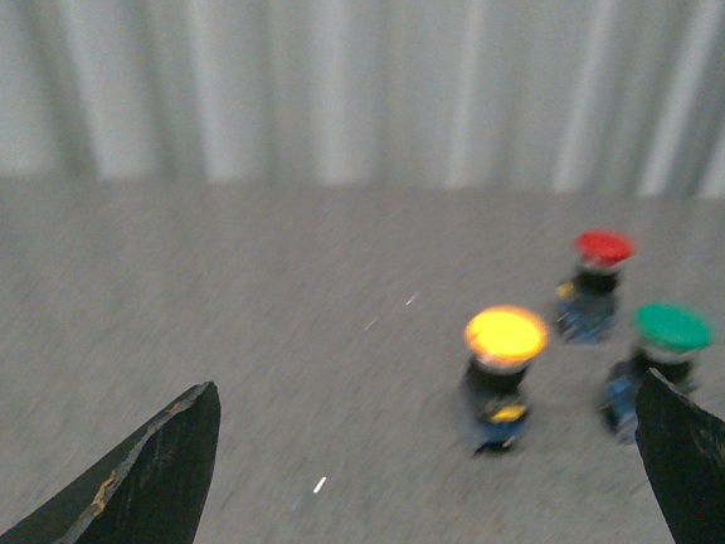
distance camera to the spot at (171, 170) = 69.9 centimeters
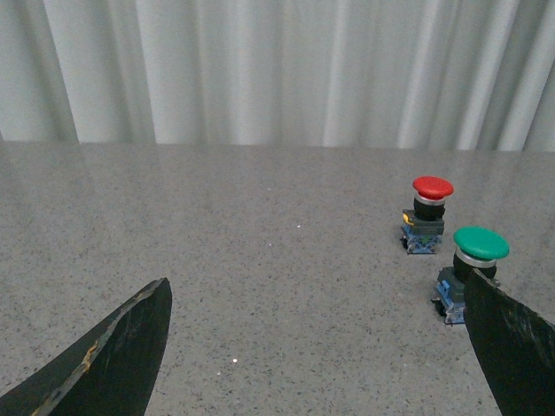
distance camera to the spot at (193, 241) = 38.8 centimeters
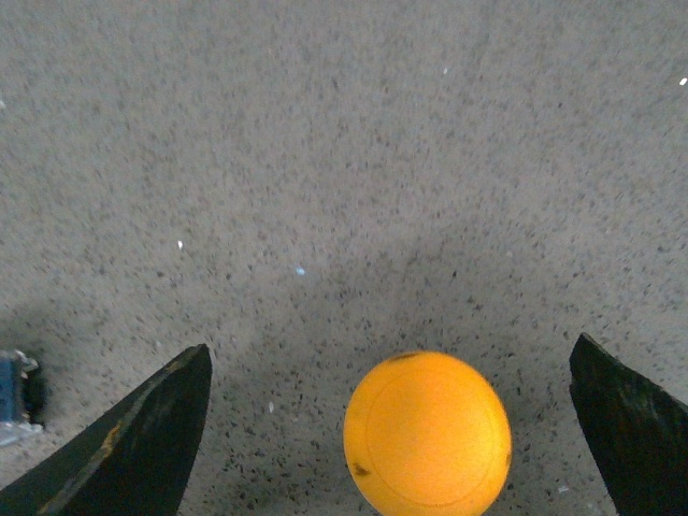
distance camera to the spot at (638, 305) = 19.0 centimeters
